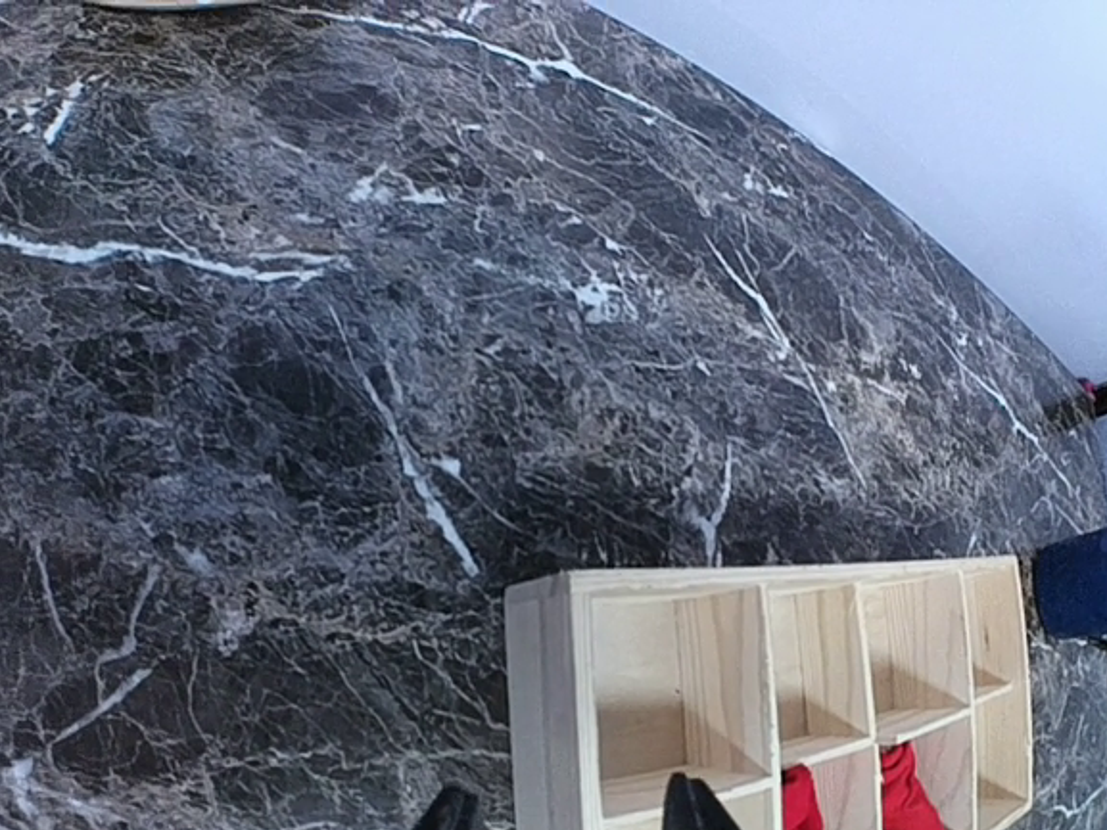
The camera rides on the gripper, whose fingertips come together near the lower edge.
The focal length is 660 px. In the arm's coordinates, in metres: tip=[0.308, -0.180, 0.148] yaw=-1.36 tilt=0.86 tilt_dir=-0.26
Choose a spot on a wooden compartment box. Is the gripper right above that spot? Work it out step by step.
Wooden compartment box: pixel (722, 675)
Where the gripper would land: (379, 732)
Offset right in the image ≈ 0.124 m
Offset up in the image ≈ 0.019 m
Image right, in the arm's axes = (cos(yaw), sin(yaw)) = (cos(-1.36), sin(-1.36)) = (0.209, -0.978)
Image up, in the arm's axes = (-sin(yaw), cos(yaw)) = (0.978, 0.209)
Move = offset right × image right + offset up × image up = 0.124 × (0.209, -0.978) + 0.019 × (0.978, 0.209) = (0.044, -0.117) m
Goal = tip + move = (0.308, -0.180) + (0.044, -0.117) = (0.352, -0.297) m
Distance to move = √(0.044² + (-0.117)²) = 0.125 m
Lined up (within 0.02 m)? 0.125 ≥ 0.02, so no
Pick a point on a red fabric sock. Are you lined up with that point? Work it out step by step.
Red fabric sock: pixel (914, 829)
Where the gripper would land: (379, 732)
Offset right in the image ≈ 0.247 m
Offset up in the image ≈ -0.072 m
Image right, in the arm's axes = (cos(yaw), sin(yaw)) = (cos(-1.36), sin(-1.36)) = (0.209, -0.978)
Image up, in the arm's axes = (-sin(yaw), cos(yaw)) = (0.978, 0.209)
Move = offset right × image right + offset up × image up = 0.247 × (0.209, -0.978) + (-0.072) × (0.978, 0.209) = (-0.019, -0.257) m
Goal = tip + move = (0.308, -0.180) + (-0.019, -0.257) = (0.289, -0.437) m
Distance to move = √((-0.019)² + (-0.257)²) = 0.258 m
Lined up (within 0.02 m)? 0.258 ≥ 0.02, so no
